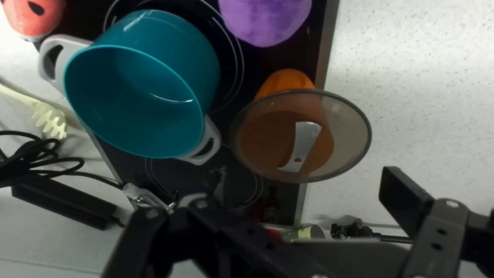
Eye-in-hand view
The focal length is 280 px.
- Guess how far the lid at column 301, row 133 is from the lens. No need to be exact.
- Approximately 21 cm.
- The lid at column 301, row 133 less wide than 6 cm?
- No.
